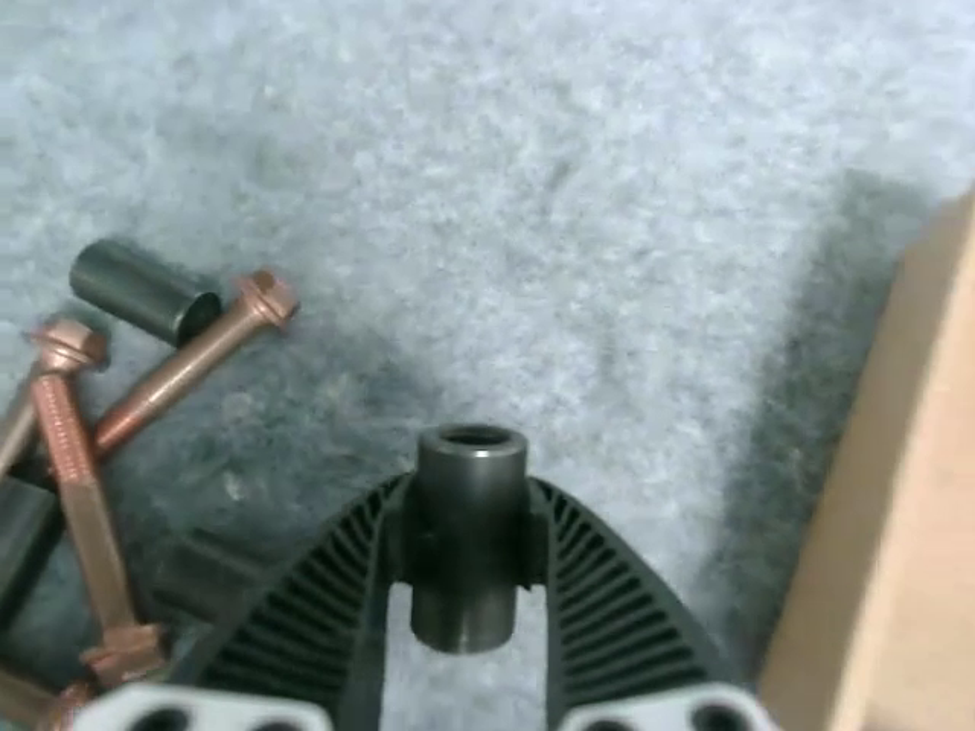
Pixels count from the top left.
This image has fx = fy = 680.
0.0073 meters wide hole, the loose sleeve pass or not
=> no
